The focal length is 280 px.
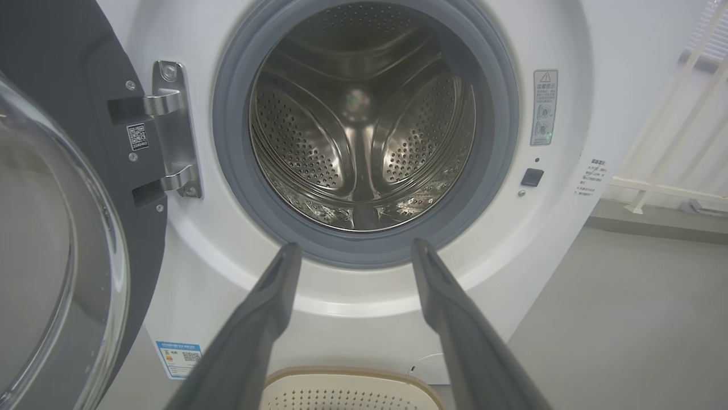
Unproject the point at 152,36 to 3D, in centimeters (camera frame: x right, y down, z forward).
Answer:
(-17.1, -13.3, 21.7)

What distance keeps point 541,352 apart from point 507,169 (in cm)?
55.9

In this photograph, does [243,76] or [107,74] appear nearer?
[107,74]

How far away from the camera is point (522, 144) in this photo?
1.004 feet

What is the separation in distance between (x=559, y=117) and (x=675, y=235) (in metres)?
1.501

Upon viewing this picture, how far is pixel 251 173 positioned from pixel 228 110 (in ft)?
0.227

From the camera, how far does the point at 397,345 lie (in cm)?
45.4

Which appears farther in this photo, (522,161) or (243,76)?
(522,161)

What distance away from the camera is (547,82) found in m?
0.272

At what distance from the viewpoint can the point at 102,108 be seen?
175mm

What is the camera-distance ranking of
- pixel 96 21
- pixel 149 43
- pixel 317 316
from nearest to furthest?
pixel 96 21
pixel 149 43
pixel 317 316

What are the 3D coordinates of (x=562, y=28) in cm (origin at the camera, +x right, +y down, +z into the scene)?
(18.0, -15.6, 24.3)

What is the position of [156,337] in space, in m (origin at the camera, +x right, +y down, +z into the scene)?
(-0.302, 0.201, 0.396)

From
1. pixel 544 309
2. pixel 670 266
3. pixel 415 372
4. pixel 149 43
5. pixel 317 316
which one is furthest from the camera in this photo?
pixel 670 266

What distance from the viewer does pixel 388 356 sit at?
0.468 metres

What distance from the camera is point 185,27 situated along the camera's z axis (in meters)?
0.220

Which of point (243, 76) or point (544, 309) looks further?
point (544, 309)

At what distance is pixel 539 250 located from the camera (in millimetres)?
366

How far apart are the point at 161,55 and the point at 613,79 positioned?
0.411m

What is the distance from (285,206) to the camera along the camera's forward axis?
1.151 feet

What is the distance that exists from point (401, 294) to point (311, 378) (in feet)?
0.599

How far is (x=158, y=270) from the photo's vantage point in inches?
10.70

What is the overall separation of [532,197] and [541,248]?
75 mm
